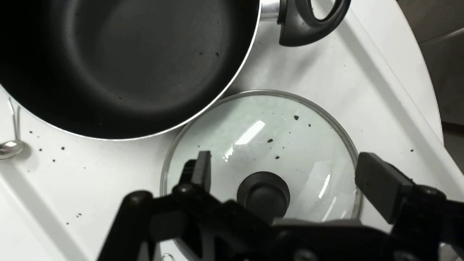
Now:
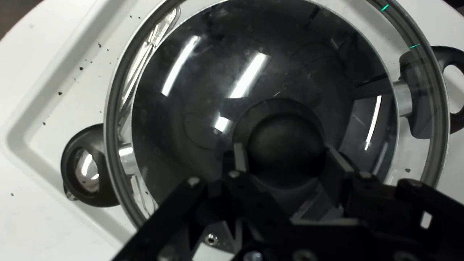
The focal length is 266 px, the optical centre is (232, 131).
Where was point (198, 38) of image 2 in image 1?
out of view
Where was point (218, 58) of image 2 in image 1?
out of view
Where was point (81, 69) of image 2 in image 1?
out of view
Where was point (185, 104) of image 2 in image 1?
out of view
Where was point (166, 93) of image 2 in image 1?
out of view
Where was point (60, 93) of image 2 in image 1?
out of view
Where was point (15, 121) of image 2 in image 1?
out of view
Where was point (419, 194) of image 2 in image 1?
on the gripper
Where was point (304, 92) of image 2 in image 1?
out of view
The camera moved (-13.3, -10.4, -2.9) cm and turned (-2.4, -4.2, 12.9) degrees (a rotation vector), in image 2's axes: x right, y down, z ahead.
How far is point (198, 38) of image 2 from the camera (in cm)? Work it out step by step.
Same point in image 1: out of view, so can't triangulate
Depth ≈ 20.3 cm
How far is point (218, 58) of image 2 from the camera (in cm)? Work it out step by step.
Same point in image 1: out of view, so can't triangulate
Depth ≈ 20.4 cm
